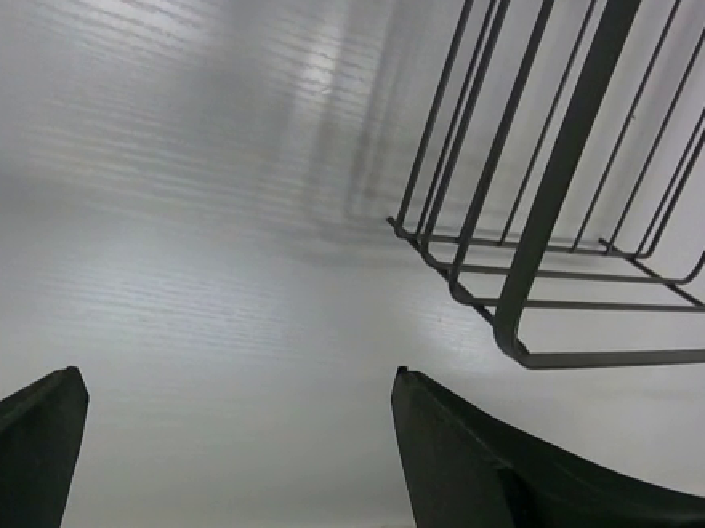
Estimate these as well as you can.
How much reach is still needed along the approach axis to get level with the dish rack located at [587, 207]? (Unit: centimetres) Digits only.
20.3
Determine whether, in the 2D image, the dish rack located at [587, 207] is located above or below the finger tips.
above
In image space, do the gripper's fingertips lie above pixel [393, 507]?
yes
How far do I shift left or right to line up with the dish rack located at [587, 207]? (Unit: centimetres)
right 20.3
